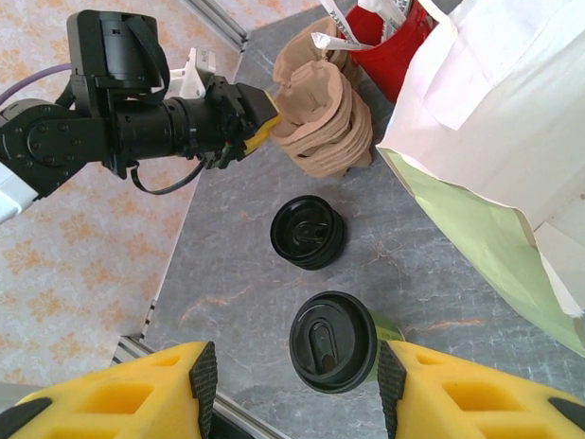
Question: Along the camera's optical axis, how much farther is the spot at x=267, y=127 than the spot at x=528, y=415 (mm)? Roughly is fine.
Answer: Around 370 millimetres

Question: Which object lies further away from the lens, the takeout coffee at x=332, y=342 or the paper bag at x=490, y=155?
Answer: The takeout coffee

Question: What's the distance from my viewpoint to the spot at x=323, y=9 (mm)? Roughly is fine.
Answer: Around 689 millimetres

